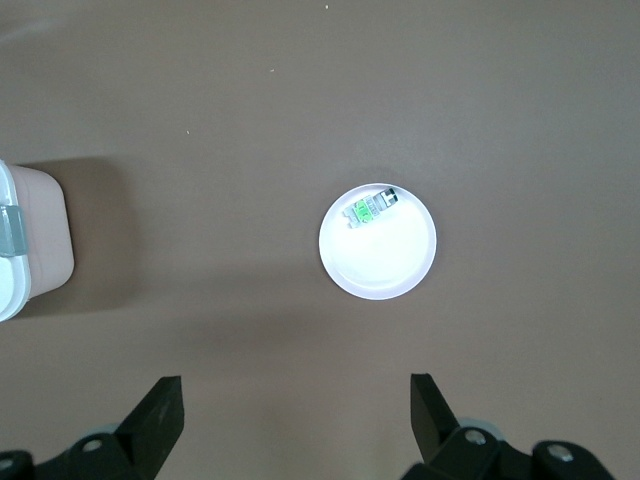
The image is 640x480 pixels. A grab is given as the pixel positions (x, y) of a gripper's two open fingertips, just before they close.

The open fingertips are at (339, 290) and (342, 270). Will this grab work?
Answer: No

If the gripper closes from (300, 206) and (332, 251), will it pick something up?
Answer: No

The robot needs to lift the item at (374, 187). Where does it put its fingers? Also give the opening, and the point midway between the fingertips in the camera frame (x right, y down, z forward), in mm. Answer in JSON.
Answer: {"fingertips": [[334, 288], [348, 272]], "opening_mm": 35, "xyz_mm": [31, 64, 634]}

